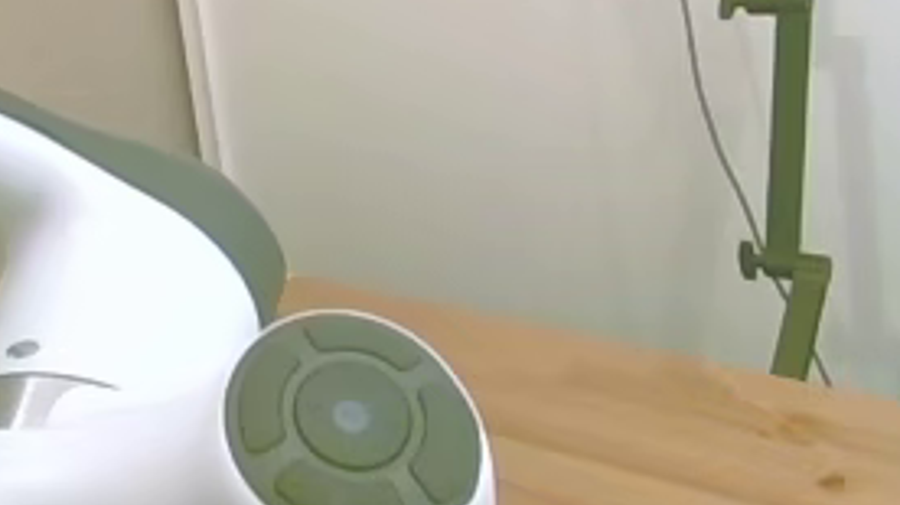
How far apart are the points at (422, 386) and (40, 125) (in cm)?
16.4
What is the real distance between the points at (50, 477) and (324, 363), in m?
0.08
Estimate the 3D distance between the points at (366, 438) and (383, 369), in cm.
2.2
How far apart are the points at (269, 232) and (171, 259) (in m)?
0.05
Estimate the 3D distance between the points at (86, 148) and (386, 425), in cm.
15.4
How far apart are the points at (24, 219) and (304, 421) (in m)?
0.14
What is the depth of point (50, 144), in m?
0.43
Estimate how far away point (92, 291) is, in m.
0.41
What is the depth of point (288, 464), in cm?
32.7
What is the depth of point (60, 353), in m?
0.39
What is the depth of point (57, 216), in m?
0.43
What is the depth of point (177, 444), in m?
0.34
